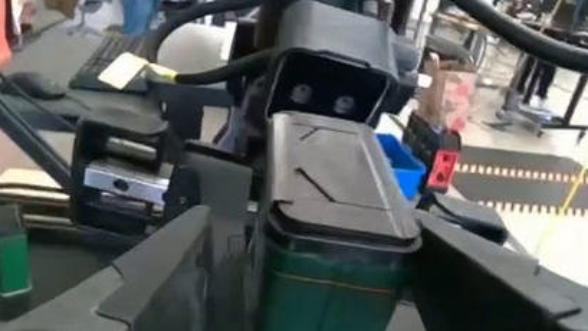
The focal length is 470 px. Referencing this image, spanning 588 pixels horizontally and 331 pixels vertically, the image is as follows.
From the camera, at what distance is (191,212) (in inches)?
4.08

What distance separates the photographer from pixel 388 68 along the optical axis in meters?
0.188

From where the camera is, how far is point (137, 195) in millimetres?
199

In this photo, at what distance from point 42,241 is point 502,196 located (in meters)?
2.860

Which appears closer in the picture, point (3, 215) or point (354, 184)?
point (354, 184)

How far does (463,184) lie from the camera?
3.029 metres

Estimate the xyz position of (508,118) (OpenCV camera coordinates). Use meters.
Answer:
(1.915, -0.424, 4.285)

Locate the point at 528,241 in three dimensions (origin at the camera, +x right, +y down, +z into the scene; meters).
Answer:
(1.222, 0.392, 2.531)

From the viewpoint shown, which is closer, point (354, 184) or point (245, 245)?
point (354, 184)

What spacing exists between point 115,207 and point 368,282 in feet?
0.465

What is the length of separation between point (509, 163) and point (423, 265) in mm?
3765

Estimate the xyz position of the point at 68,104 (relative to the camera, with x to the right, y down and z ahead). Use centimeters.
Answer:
(-43.3, -11.7, 86.4)

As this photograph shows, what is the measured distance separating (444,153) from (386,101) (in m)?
2.598

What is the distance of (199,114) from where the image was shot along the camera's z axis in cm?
101.6

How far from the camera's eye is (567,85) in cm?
441.0

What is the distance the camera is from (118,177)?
0.194m

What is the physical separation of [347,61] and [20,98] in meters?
0.810

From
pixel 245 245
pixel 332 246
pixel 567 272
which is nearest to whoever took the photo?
pixel 332 246

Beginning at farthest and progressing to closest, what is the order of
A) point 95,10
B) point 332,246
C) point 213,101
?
point 95,10 > point 213,101 > point 332,246

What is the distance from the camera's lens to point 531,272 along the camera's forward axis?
75 millimetres

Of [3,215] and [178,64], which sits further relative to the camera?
[178,64]

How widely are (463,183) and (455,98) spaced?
64.3 cm

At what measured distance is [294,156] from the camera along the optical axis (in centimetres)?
10.9
